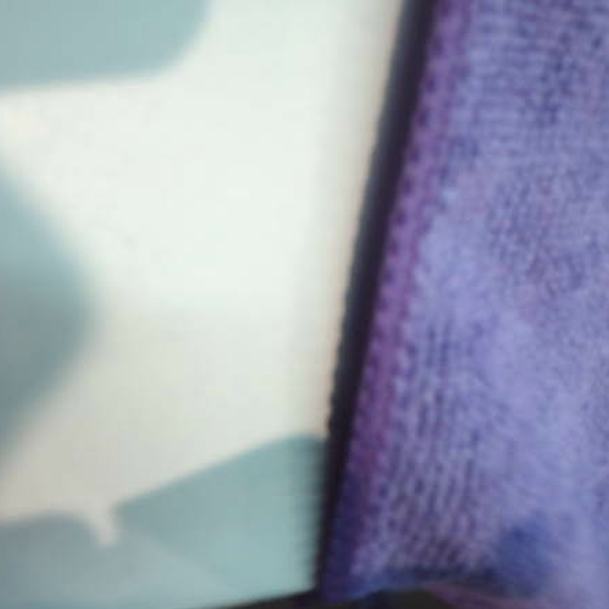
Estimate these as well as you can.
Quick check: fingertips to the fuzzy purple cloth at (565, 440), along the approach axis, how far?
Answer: The fuzzy purple cloth at (565, 440) is 1.6 cm ahead.
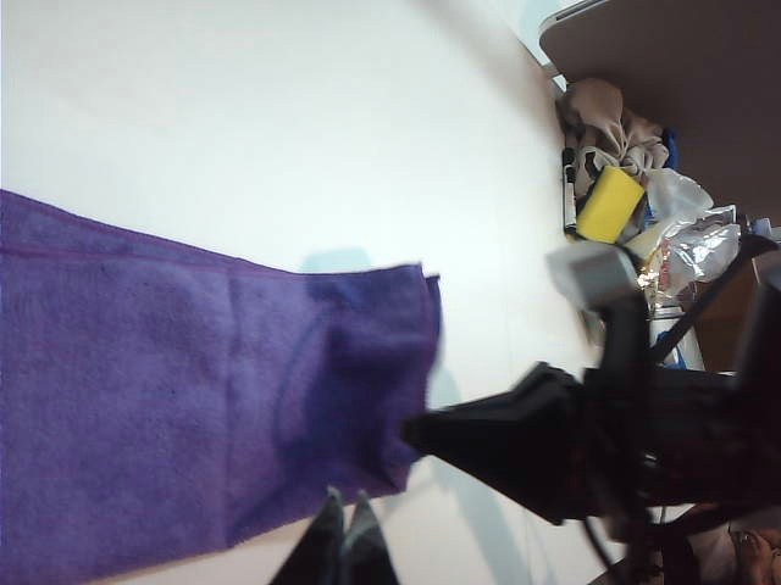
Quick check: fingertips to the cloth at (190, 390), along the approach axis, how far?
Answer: The cloth at (190, 390) is 14.4 cm ahead.
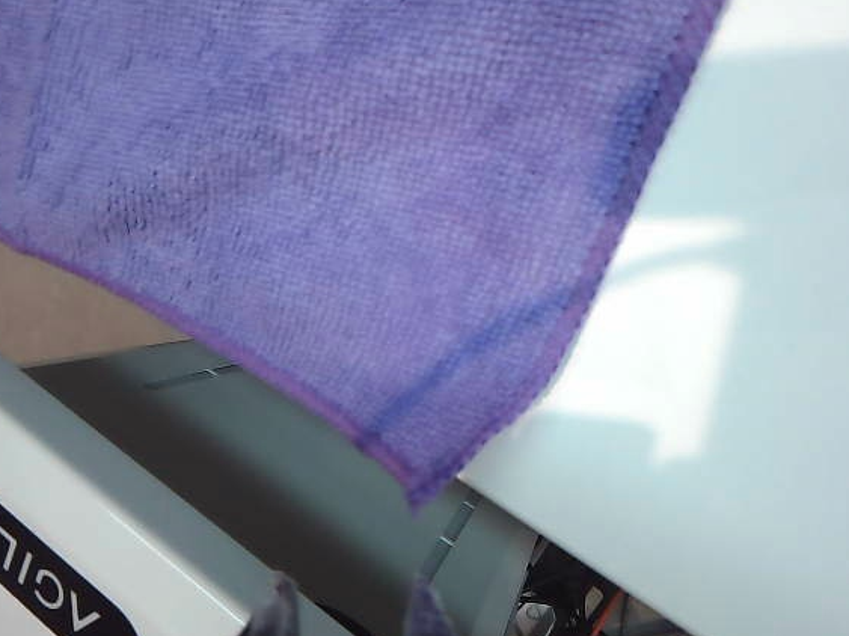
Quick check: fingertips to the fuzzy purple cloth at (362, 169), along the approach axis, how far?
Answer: The fuzzy purple cloth at (362, 169) is 8.2 cm ahead.
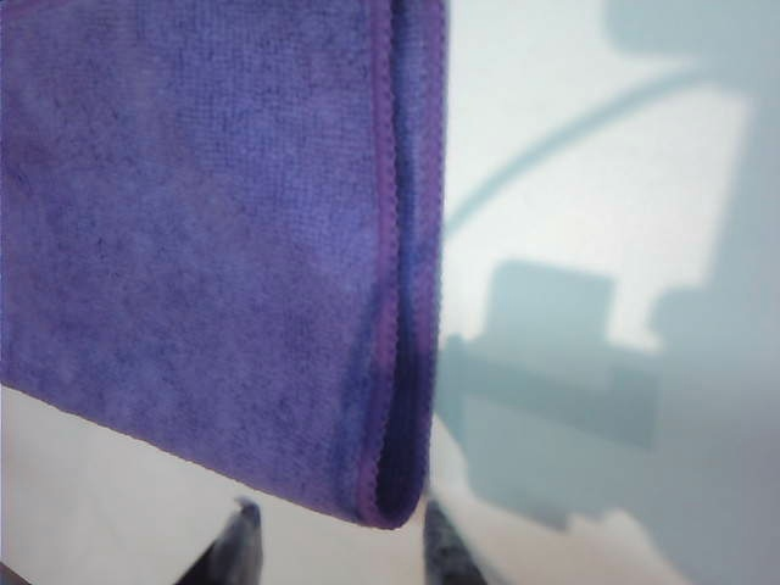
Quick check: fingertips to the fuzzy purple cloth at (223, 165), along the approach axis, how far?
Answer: The fuzzy purple cloth at (223, 165) is 8.3 cm ahead.
